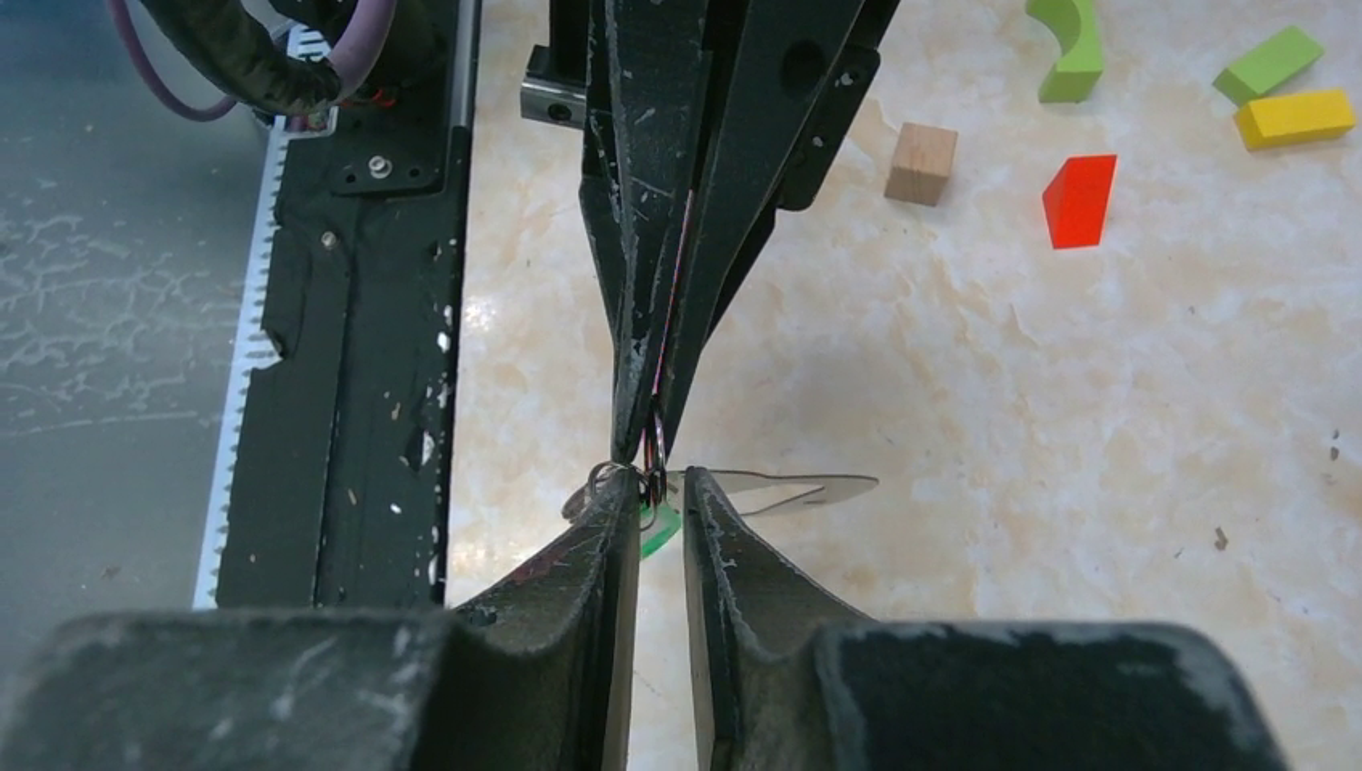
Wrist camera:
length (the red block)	4.8 cm
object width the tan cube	3.0 cm
